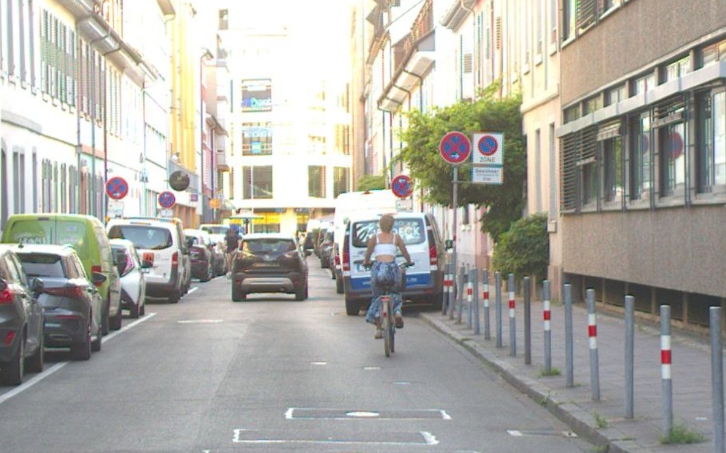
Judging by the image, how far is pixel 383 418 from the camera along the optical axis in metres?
22.9

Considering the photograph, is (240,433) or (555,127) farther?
(555,127)

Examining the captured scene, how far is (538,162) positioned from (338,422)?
125 feet

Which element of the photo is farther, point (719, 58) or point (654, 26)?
point (654, 26)

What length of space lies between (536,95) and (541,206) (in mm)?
2464

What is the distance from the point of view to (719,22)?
3383 centimetres

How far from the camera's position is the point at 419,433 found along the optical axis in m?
21.1

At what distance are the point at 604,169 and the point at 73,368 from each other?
61.8ft

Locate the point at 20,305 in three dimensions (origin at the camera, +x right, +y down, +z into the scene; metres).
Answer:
(-3.52, 0.81, 28.23)

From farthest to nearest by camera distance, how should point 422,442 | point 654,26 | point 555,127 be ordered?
point 555,127 → point 654,26 → point 422,442

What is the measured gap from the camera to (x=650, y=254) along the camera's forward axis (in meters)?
41.3

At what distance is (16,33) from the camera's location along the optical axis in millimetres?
58419

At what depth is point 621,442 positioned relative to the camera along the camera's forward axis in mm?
20198

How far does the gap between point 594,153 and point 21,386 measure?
81.0 feet

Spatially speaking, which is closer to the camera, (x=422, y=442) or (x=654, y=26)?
(x=422, y=442)

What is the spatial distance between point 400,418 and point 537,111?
38352mm

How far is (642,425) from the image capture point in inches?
820

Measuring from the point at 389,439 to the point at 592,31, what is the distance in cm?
3155

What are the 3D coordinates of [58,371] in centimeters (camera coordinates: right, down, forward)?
(-342, 161, 3080)

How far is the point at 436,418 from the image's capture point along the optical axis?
22.9m

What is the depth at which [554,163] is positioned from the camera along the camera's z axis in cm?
5877

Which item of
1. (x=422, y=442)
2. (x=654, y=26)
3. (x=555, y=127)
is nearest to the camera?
(x=422, y=442)

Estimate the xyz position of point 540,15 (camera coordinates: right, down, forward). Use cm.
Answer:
(411, -486, 6393)
